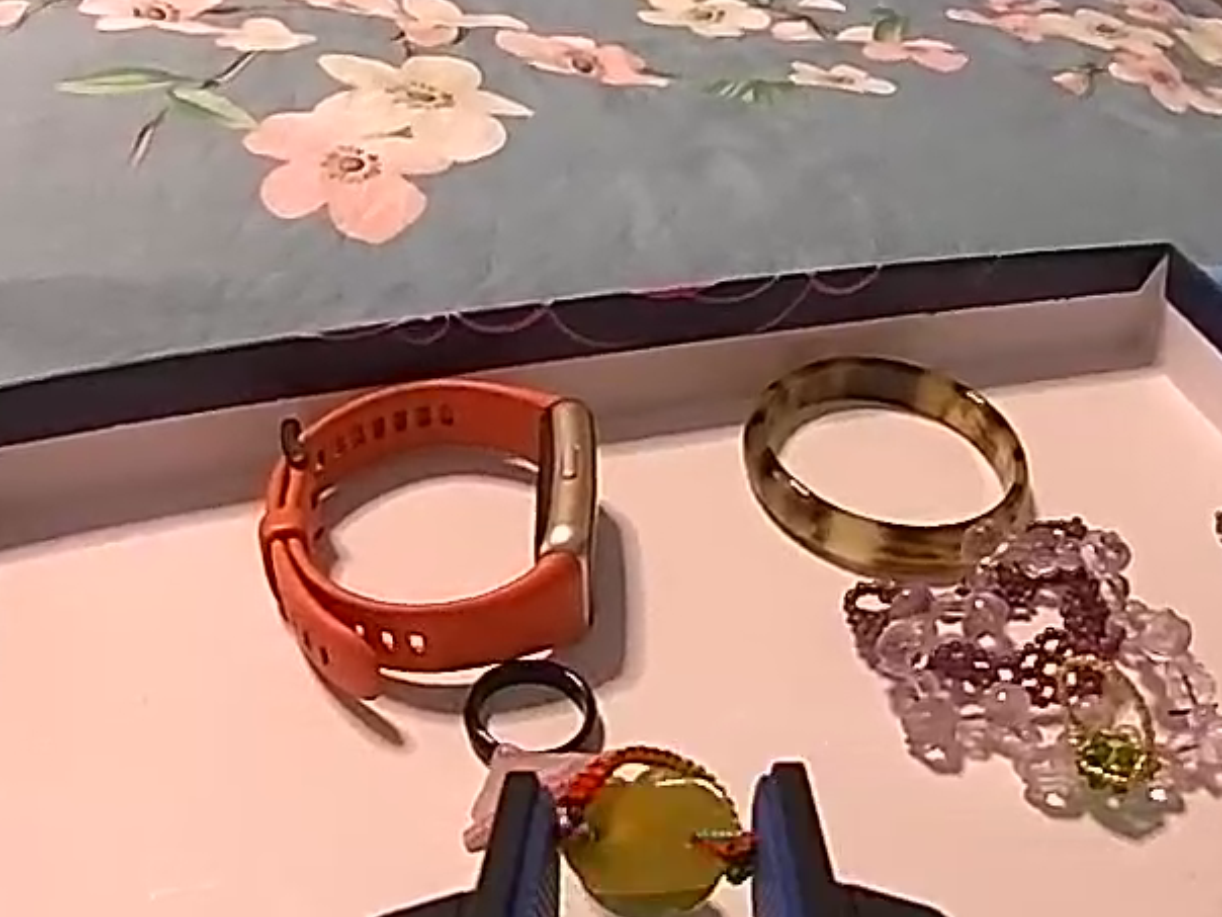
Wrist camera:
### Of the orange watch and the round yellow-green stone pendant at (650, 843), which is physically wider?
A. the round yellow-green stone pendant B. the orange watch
B

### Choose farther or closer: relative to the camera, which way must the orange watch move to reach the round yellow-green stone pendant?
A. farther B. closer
B

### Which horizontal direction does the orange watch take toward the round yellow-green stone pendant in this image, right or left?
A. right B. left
A

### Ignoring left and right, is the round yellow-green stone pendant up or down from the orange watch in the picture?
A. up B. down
B

